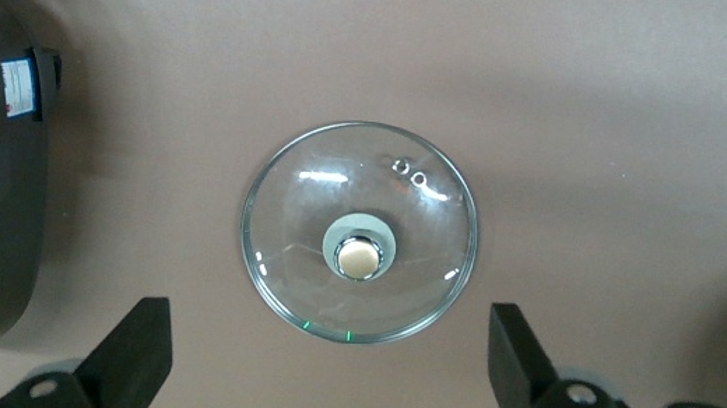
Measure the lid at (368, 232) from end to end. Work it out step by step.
True span ~ 24.1 cm
Endpoints: (242, 232), (476, 232)
Span in the image = 476 - 242 = 234 px
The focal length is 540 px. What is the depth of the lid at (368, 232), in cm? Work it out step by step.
Depth = focal length * true span / span in the image = 540 * 24.1 / 234 = 55.6 cm
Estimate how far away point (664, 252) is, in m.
0.565
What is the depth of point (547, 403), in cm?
10.5
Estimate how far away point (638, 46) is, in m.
0.526
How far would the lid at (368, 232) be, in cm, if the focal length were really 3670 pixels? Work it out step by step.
Depth = focal length * true span / span in the image = 3670 * 24.1 / 234 = 378.0 cm
